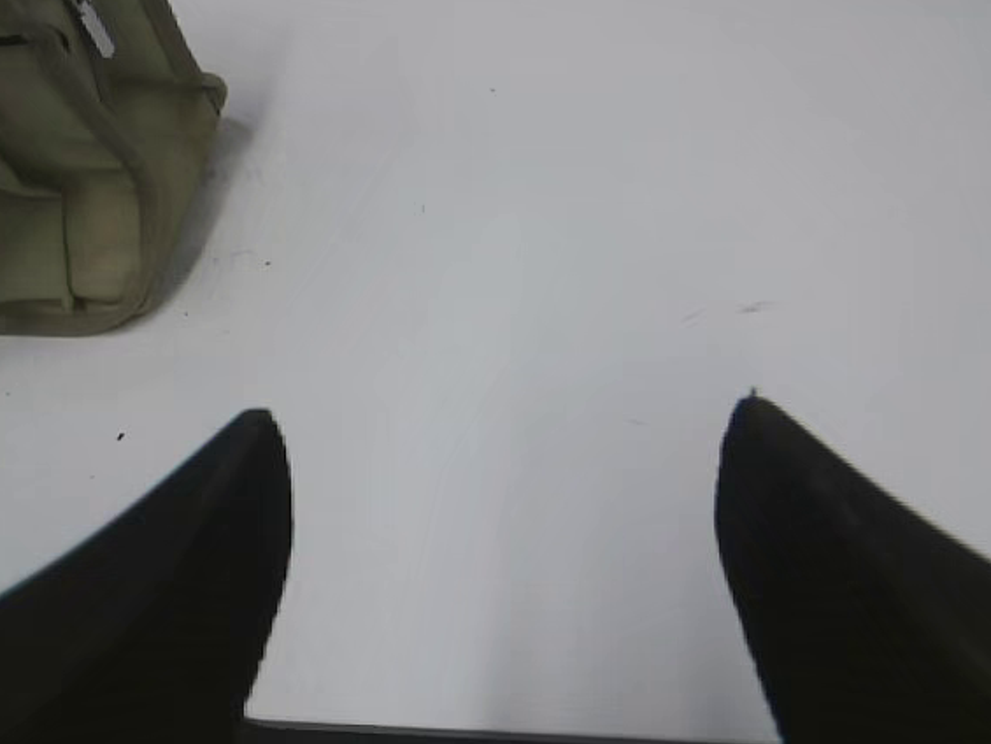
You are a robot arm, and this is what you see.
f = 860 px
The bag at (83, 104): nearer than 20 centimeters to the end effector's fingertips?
no
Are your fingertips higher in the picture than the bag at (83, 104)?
no
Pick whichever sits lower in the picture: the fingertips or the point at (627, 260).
the fingertips
